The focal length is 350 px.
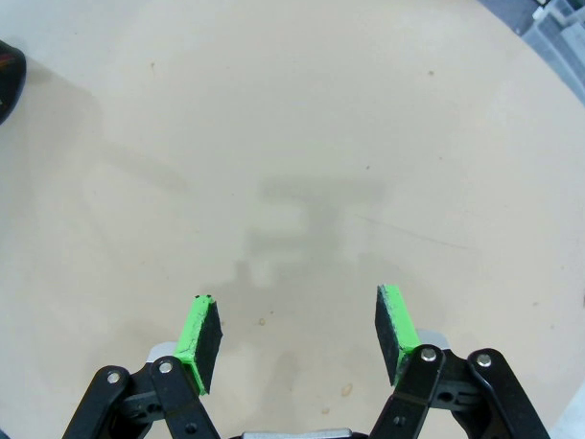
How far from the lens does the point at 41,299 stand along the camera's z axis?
0.215 meters

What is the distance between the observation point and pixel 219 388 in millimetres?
216

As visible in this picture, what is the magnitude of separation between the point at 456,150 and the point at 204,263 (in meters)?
0.183

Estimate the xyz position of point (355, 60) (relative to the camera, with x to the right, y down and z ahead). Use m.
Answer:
(0.042, -0.107, 0.214)

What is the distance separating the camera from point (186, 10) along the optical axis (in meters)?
0.214

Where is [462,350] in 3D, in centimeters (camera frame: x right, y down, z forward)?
(12.2, 9.3, 21.6)

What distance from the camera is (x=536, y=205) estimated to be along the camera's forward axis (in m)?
0.215

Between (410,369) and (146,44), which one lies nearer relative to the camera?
(410,369)

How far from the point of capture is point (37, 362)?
21.5cm

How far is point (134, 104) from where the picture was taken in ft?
0.703

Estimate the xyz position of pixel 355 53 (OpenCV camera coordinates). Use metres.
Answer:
(0.042, -0.113, 0.214)

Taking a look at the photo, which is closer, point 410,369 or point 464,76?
point 410,369

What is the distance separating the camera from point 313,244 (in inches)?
8.47

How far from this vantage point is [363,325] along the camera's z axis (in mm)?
215

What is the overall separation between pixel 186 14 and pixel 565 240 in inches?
13.26

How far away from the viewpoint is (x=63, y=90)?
0.701 ft

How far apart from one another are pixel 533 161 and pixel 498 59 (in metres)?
0.082

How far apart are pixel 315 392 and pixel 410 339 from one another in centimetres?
14.2

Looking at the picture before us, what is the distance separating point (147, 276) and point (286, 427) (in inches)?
5.68

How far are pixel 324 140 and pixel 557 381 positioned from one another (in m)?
0.283

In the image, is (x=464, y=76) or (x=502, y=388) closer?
(x=502, y=388)
